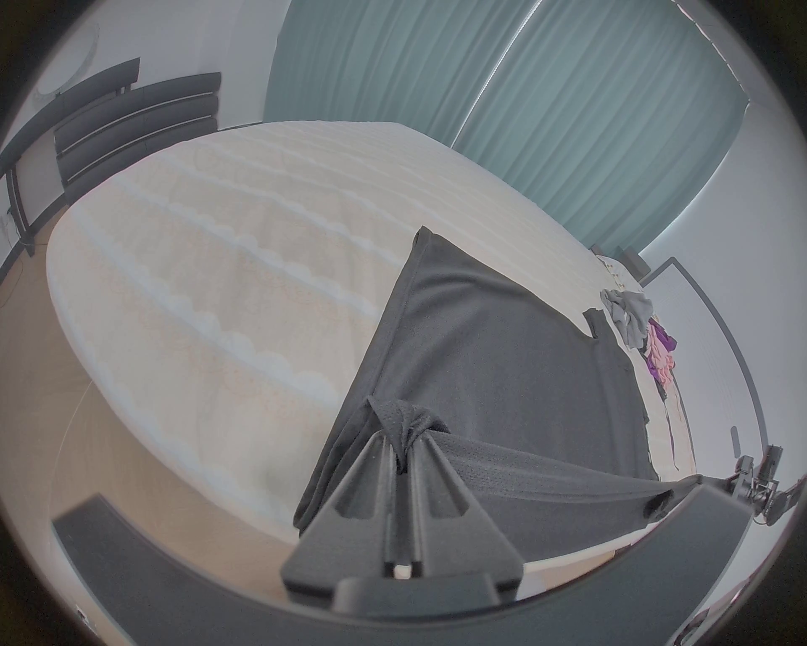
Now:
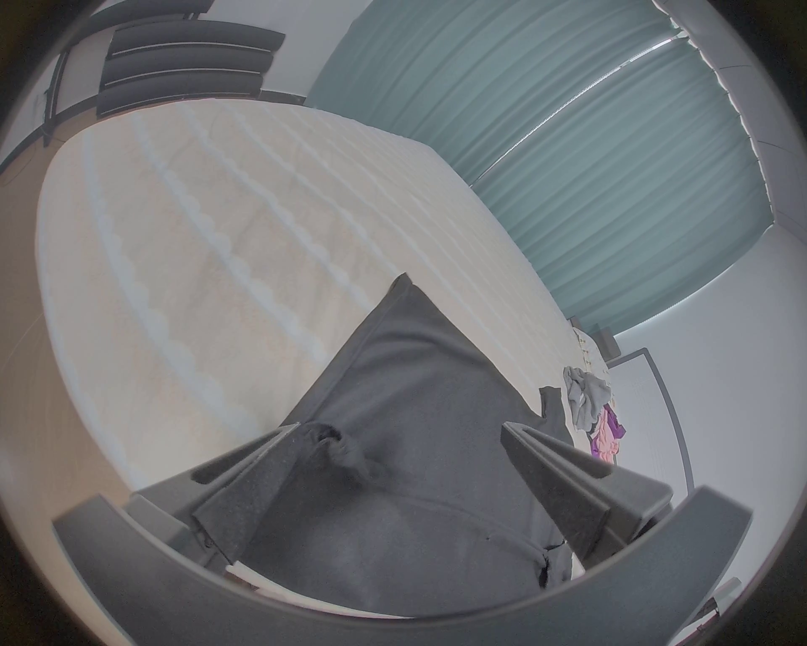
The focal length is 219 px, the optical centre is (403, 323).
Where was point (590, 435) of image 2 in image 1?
[644, 354]
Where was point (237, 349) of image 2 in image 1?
[291, 323]
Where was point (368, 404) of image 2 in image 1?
[430, 345]
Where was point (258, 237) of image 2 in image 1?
[278, 229]
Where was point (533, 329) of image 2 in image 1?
[558, 260]
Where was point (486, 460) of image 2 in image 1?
[556, 383]
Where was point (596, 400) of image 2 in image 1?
[640, 314]
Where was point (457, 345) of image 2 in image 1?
[493, 280]
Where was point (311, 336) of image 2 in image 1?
[356, 297]
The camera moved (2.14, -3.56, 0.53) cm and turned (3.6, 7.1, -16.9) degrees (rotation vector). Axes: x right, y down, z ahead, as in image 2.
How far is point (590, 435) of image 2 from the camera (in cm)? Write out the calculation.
Match in image 1: (644, 354)
Lens distortion: too large to triangulate
Estimated depth ≈ 59.5 cm
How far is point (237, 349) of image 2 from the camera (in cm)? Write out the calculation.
Match in image 1: (291, 323)
Lens distortion: too large to triangulate
Estimated depth ≈ 13.1 cm
